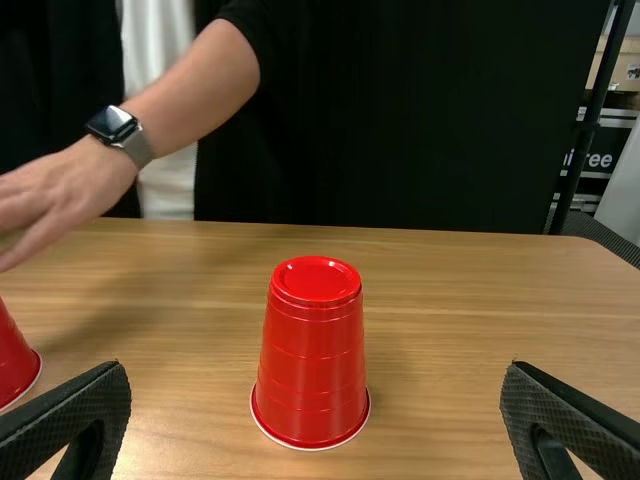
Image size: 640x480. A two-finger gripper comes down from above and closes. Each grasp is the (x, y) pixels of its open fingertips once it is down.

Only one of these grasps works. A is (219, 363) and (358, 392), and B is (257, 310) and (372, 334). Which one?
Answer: B

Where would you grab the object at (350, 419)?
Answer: [[251, 317], [378, 323]]

